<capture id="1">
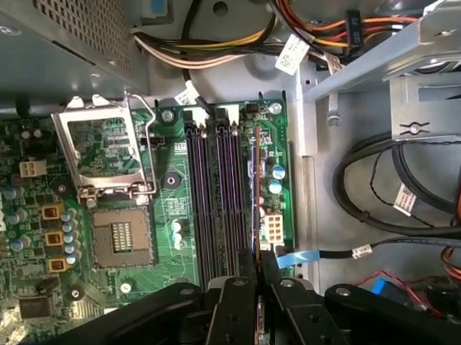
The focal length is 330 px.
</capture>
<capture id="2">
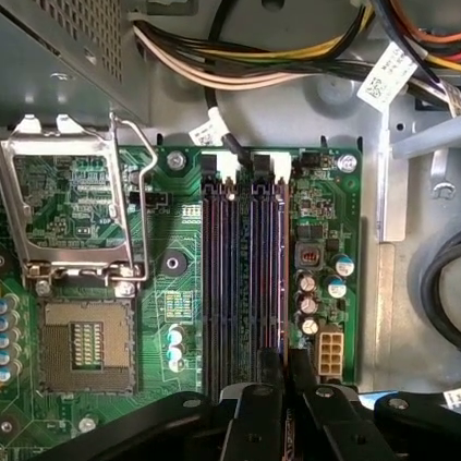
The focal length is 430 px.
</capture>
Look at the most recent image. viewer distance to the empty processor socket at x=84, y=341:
188 mm
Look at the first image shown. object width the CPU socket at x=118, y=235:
39 mm
